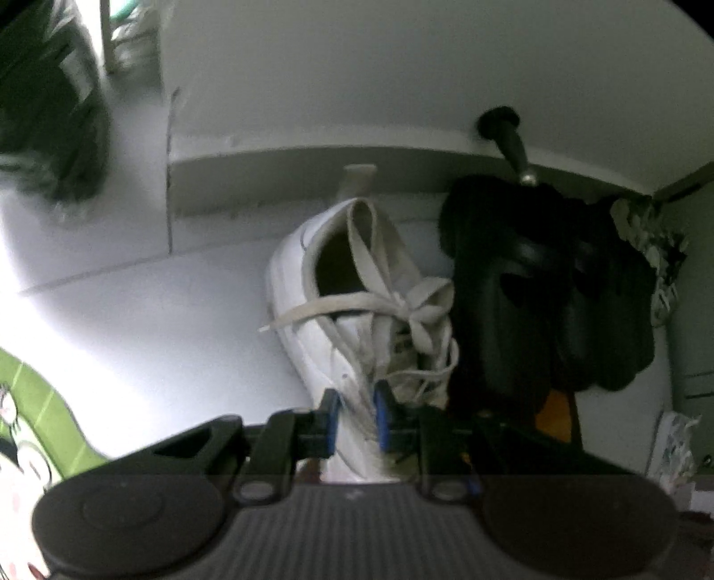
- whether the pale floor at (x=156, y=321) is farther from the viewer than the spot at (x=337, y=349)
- Yes.
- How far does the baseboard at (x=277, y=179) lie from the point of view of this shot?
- ~24.0 cm.
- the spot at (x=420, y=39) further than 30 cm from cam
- No.
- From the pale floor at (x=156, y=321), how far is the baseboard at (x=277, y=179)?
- ~14.8 cm.
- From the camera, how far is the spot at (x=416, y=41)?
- ~14.7 cm.
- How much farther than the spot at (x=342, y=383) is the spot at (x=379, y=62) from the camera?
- ~2.2 cm.
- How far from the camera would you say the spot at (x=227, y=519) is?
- ~4.9 cm.
